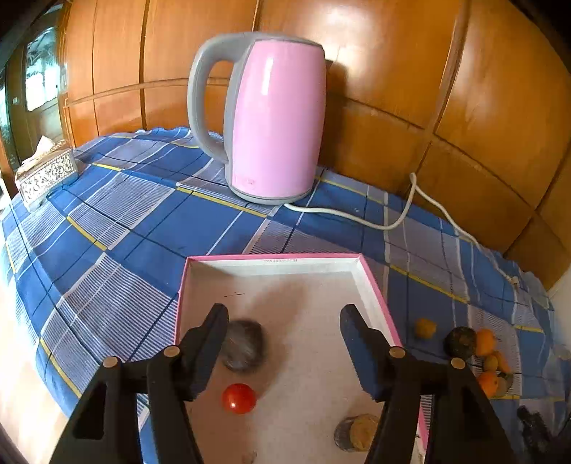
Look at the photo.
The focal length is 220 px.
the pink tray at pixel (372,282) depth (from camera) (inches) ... 8
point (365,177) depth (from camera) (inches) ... 18
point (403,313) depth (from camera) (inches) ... 9
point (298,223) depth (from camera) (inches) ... 12
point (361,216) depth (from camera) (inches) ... 14
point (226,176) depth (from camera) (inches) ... 13
